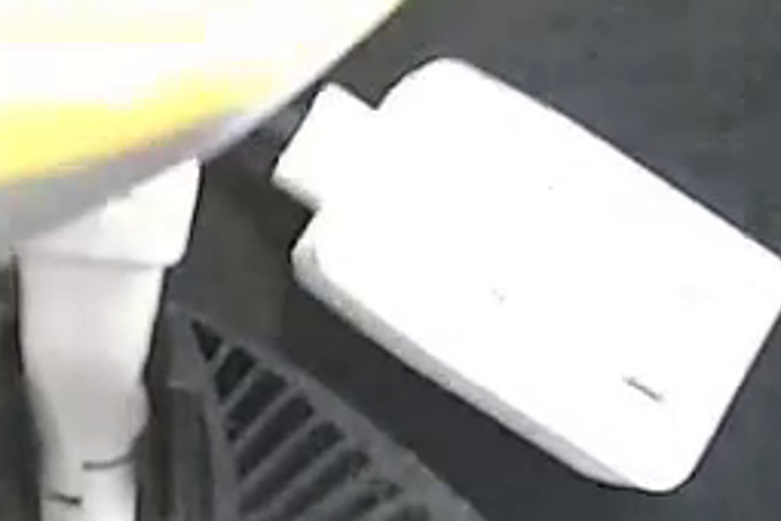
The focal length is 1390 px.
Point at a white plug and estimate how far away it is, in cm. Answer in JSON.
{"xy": [494, 243], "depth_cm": 15.1}
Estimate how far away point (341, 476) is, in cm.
10.4
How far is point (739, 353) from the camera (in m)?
0.152
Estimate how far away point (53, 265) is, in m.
0.109
